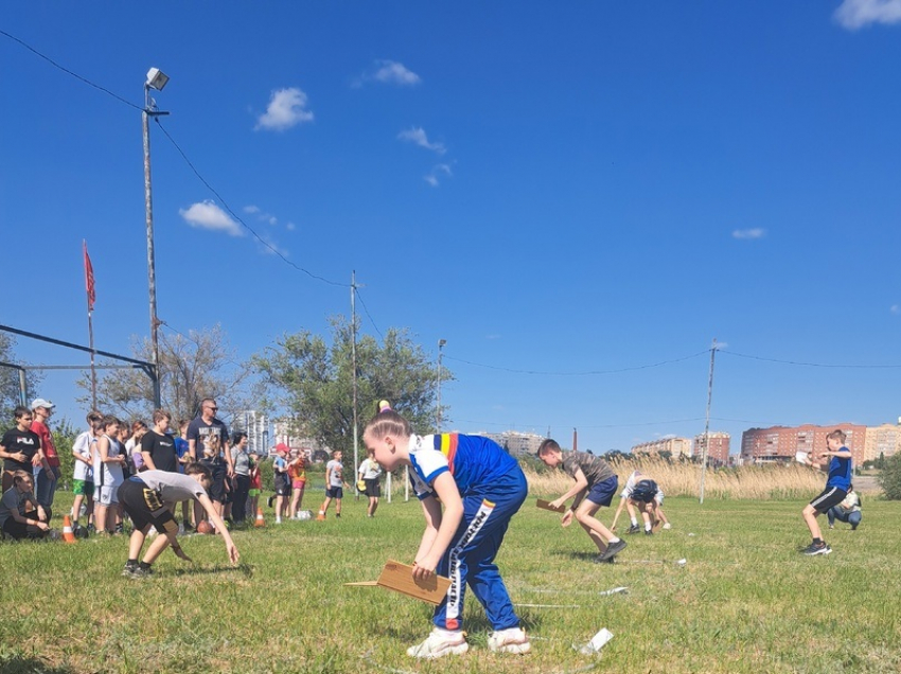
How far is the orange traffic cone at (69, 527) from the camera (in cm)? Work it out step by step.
Endpoints: (67, 515), (69, 543)
True span ≈ 38.6 cm
Span in the image = sqrt((69 - 67)^2 + (543 - 515)^2) = 28 px
Focal length ≈ 760 px
Distance from the camera = focal length * true span / span in the image = 760 * 38.6 / 28 = 1047.7 cm
